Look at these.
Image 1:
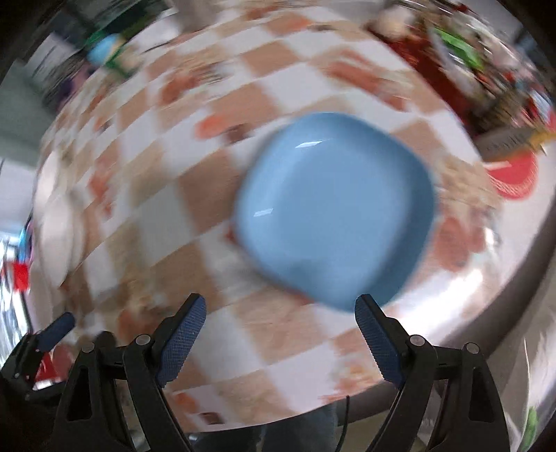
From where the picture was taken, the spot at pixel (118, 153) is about 0.192 meters away.
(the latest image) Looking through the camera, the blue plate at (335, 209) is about 0.156 meters away.
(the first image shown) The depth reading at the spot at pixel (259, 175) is 0.163 meters.
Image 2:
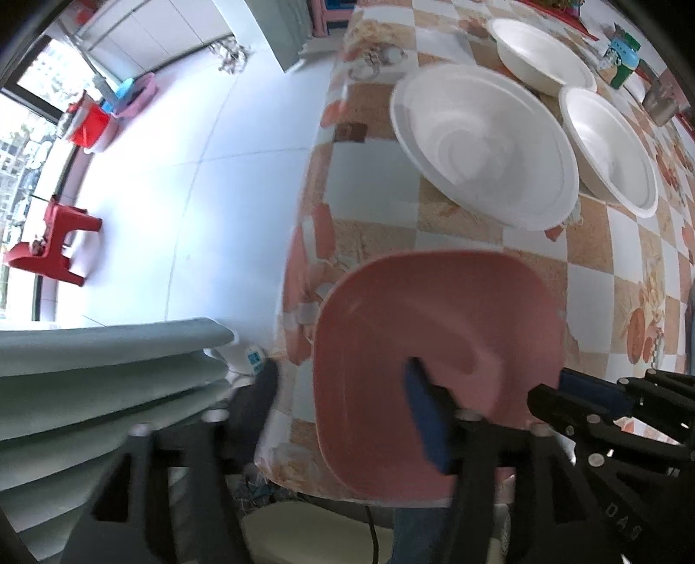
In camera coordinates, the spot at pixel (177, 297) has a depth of 0.840 meters.
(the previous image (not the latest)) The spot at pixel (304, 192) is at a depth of 0.160 meters.
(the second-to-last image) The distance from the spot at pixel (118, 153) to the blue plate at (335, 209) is 0.249 meters.
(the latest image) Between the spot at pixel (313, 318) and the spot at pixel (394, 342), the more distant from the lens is the spot at pixel (313, 318).
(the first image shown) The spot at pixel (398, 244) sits 0.148 meters from the camera.
